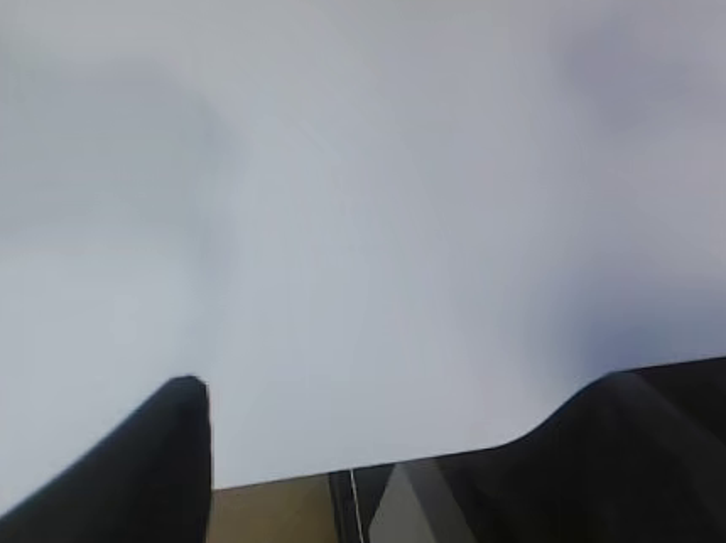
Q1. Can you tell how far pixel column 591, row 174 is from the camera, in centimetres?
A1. Pixel column 591, row 174 sits about 35.5 cm away.

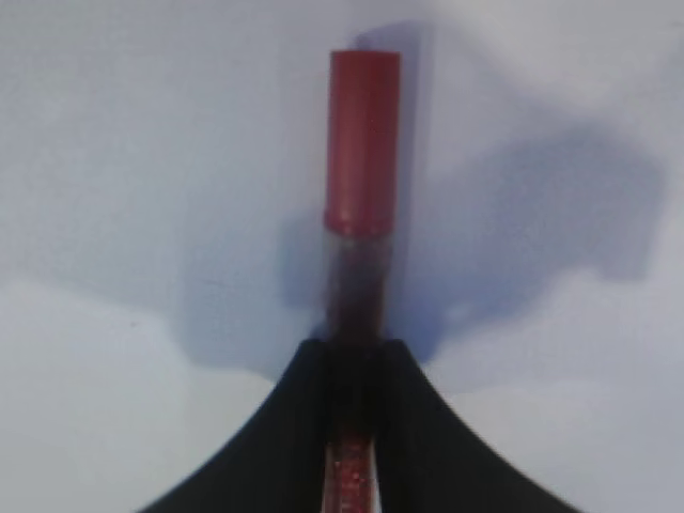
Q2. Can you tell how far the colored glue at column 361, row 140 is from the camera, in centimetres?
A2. The colored glue at column 361, row 140 sits about 9.7 cm away.

